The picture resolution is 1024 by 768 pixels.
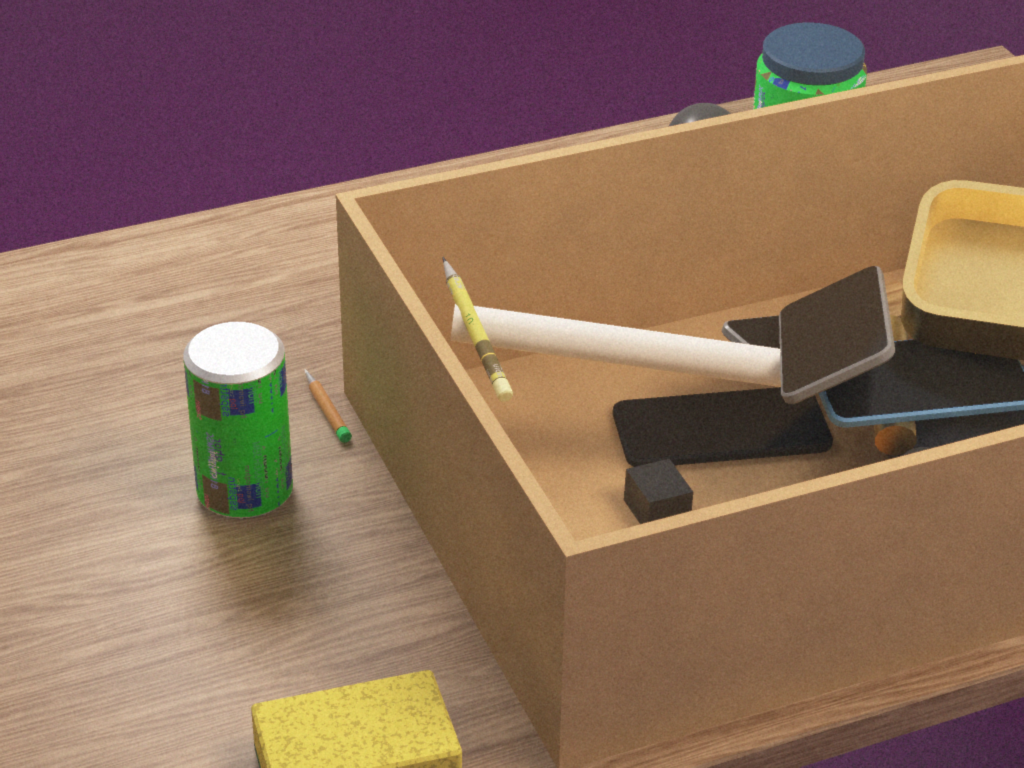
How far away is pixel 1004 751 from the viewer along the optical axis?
7.626 ft

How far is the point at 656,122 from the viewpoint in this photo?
1.94 m

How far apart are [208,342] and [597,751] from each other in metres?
0.38

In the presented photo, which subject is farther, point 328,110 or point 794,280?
point 328,110

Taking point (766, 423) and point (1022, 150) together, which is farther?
point (1022, 150)

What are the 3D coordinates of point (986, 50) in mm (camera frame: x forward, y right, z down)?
(2049, 435, -306)

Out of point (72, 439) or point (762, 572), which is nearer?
point (762, 572)

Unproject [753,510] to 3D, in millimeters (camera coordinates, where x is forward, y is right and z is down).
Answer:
(1265, 137, 72)

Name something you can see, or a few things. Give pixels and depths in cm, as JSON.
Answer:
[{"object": "pen", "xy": [328, 408], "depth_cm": 159.6}, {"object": "phone", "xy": [719, 427], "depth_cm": 157.9}]

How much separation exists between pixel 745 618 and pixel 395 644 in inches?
9.27

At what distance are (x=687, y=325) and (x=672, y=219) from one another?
0.312 ft

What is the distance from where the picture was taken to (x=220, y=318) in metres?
1.70

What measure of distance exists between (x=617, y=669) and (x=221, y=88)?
226.2 cm

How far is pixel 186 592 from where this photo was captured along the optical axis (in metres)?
1.45

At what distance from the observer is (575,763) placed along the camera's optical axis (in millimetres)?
1332

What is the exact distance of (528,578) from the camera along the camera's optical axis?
1.30 meters

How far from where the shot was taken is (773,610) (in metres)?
1.32

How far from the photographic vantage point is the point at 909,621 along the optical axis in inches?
54.18
